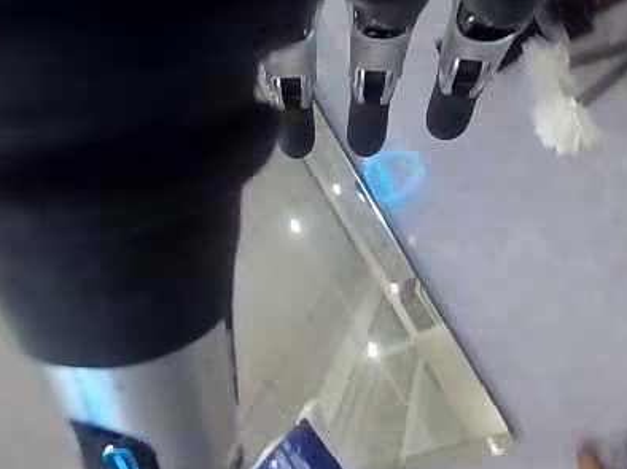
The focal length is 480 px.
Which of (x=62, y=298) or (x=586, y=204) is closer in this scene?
(x=62, y=298)

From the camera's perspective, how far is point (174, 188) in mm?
65

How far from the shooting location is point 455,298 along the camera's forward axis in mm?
481

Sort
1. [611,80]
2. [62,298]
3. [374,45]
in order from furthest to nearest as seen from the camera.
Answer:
[611,80] → [374,45] → [62,298]

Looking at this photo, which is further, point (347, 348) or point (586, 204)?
point (347, 348)

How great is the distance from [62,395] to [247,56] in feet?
0.182

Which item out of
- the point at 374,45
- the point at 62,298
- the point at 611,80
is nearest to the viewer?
the point at 62,298

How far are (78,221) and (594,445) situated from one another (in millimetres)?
584

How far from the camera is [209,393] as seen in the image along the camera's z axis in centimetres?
7.6

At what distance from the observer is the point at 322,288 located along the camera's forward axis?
51.6 centimetres

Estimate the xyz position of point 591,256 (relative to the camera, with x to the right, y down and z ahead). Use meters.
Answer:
(0.244, 0.020, 0.436)

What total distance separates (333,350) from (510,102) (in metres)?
0.302

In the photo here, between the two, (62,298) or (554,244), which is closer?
(62,298)

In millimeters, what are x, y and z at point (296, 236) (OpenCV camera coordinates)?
(-18, 2, 504)

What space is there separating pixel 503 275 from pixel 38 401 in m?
0.662

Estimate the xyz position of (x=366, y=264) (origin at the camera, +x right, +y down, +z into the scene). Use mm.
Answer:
(54, 31, 495)

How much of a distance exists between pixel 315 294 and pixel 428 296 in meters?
0.118

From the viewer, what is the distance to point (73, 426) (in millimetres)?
67

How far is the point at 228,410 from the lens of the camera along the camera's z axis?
3.15 inches

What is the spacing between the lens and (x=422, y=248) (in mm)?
474

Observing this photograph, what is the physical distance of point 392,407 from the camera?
54.2 centimetres

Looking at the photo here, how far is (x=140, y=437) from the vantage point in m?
0.068

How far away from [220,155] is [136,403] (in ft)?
0.126
